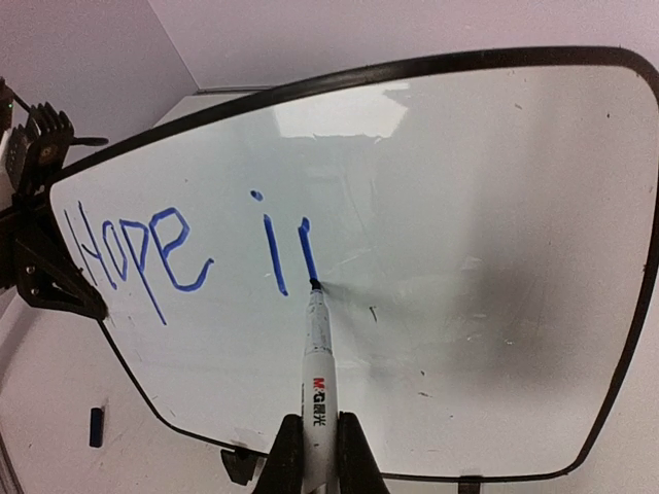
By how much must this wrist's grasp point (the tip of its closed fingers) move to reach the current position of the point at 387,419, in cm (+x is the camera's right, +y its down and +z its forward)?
(3.1, 3.3, 6.7)

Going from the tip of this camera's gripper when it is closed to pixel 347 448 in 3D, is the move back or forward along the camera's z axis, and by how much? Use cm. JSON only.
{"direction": "back", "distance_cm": 2.0}

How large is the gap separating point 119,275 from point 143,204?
0.182 feet

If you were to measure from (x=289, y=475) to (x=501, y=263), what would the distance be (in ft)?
0.299

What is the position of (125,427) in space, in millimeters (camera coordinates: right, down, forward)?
(-193, 175, 282)

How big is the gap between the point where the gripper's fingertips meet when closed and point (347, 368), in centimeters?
5.9

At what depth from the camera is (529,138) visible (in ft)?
0.286

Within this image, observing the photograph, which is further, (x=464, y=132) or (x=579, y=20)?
(x=579, y=20)

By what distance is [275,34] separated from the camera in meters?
0.524

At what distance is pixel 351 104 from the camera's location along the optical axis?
100mm

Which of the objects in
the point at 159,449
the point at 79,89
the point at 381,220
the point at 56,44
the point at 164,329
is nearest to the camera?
the point at 381,220

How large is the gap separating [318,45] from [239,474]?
22.40 inches

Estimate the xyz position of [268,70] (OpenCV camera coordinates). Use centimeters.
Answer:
(-10.1, -33.8, 60.7)

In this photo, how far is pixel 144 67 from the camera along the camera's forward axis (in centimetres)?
62.9

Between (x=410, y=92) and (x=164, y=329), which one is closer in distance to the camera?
(x=410, y=92)

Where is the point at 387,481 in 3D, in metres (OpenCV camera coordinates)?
(0.045, 0.157, 0.204)

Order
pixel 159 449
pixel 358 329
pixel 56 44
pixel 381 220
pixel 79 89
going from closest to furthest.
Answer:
pixel 381 220 → pixel 358 329 → pixel 159 449 → pixel 56 44 → pixel 79 89

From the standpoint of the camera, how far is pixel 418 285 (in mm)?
122

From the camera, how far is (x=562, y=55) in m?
0.073

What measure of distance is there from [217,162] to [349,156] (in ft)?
0.160

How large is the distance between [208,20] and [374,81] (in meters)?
0.646

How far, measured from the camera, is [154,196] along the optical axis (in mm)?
140

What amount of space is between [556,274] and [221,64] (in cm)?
73.0

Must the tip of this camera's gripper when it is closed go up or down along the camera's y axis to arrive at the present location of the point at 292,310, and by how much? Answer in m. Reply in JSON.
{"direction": "up", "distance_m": 0.026}

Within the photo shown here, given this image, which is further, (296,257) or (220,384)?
(220,384)

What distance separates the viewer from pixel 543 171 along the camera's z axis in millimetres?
90

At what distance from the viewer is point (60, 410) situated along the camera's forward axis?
315 millimetres
